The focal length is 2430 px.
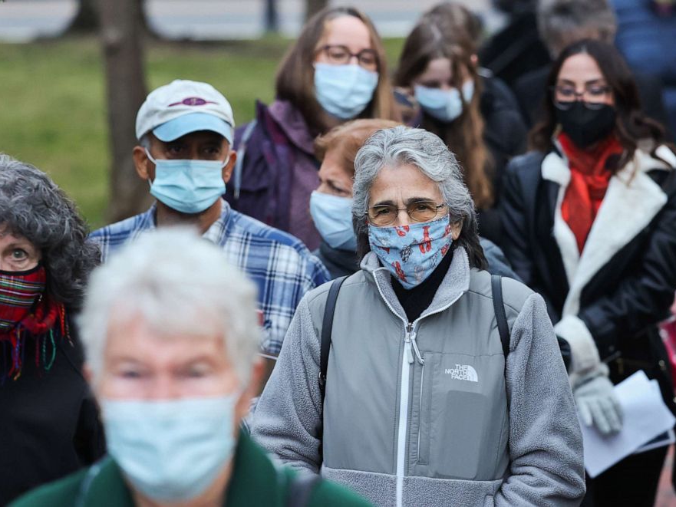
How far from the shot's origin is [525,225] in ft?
34.8

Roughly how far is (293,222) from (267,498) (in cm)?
571

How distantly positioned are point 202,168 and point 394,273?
1.93 meters

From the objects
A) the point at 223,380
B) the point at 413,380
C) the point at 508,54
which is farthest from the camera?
the point at 508,54

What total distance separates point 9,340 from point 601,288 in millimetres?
3531

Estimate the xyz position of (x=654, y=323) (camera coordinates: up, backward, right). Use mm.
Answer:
(-297, -10365, 1349)

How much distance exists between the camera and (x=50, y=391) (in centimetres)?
737

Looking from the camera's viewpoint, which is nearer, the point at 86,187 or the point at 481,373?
the point at 481,373

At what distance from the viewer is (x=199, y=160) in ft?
30.5

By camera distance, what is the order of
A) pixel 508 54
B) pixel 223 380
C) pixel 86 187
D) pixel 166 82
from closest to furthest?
pixel 223 380, pixel 508 54, pixel 86 187, pixel 166 82

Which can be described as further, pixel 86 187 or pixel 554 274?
pixel 86 187

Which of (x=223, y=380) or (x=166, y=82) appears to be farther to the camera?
(x=166, y=82)

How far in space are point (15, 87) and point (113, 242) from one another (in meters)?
23.5

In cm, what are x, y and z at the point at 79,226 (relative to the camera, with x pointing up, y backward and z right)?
(9, -781, -83)

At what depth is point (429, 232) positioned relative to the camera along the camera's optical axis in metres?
7.50

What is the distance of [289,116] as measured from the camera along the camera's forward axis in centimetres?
1110

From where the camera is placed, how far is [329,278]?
922 cm

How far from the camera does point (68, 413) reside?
729cm

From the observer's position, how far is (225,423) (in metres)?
4.65

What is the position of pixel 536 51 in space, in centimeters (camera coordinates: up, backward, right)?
(149, -1791, 146)

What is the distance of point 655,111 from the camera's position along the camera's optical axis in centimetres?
1306

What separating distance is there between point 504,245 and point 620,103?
0.80 metres

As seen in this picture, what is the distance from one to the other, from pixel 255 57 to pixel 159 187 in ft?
87.1
